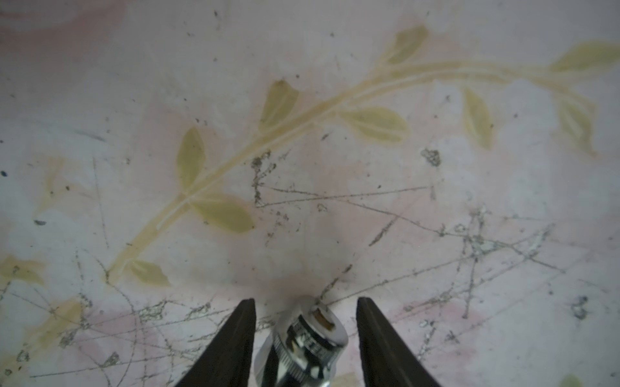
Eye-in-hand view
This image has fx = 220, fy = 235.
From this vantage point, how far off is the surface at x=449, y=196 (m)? 0.100
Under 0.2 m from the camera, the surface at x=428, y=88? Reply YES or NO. YES
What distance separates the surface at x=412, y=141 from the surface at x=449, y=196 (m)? 0.030
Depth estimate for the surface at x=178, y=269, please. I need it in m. 0.108
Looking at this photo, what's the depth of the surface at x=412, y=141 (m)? 0.095
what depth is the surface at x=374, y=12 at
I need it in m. 0.086
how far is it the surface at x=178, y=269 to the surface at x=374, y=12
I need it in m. 0.139
